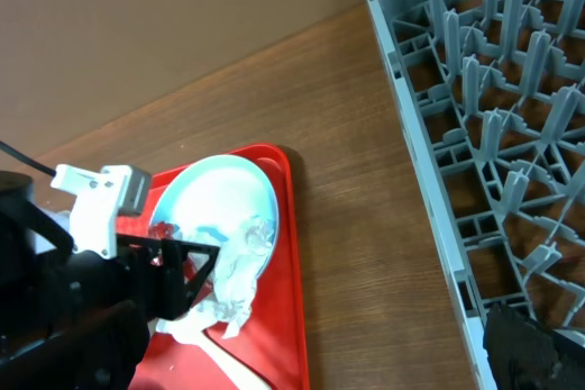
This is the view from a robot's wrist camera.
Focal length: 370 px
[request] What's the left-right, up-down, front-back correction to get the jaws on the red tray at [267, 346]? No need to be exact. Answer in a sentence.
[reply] The move is 5 cm left, 23 cm down and 20 cm forward.
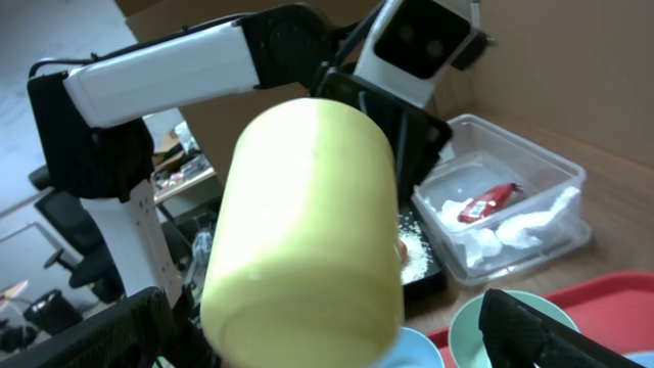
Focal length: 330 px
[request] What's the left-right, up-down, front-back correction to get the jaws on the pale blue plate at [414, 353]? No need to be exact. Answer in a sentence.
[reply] The move is 10 cm right, 26 cm down and 19 cm forward.
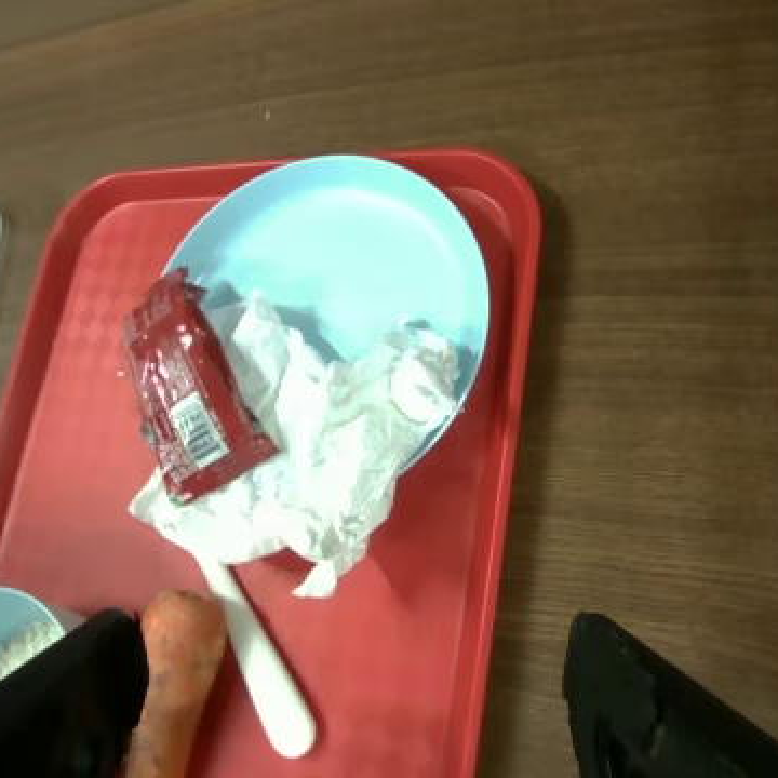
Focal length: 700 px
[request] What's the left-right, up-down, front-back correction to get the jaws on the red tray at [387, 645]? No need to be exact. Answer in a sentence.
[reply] The move is 2 cm right, 16 cm down and 16 cm forward.
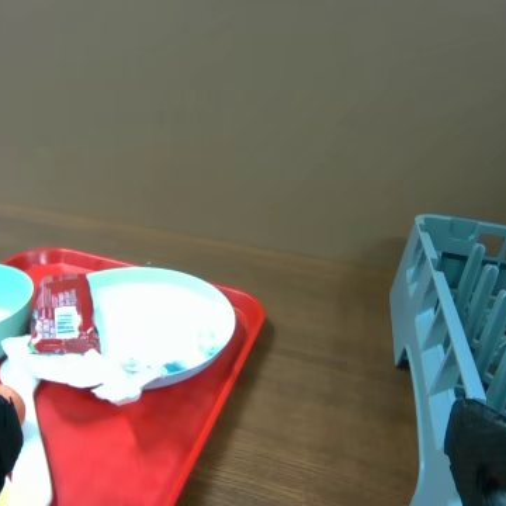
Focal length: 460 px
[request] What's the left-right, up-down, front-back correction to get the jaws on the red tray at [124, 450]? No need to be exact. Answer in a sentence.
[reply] The move is 7 cm left, 18 cm down and 15 cm forward.
